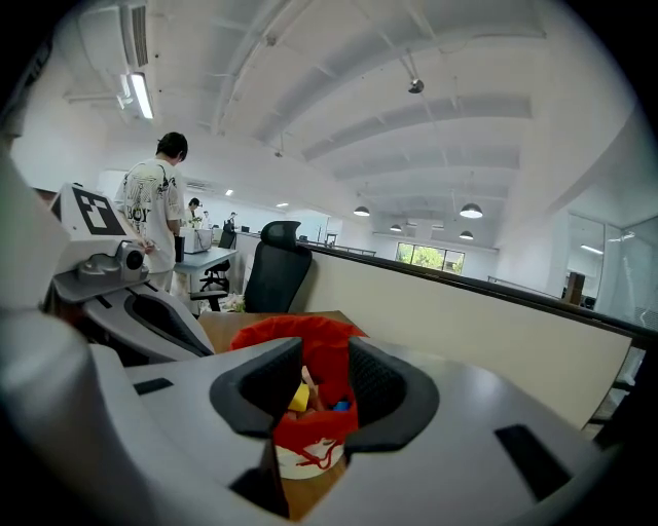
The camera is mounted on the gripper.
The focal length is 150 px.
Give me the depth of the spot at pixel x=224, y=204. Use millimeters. Roughly 4731 mm.
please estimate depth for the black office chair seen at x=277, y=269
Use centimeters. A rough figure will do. Roughly 91 cm.
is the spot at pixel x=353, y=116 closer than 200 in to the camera Yes.
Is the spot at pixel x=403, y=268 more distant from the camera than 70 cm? No.
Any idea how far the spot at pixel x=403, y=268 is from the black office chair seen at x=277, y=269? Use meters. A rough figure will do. Roughly 0.69 m.
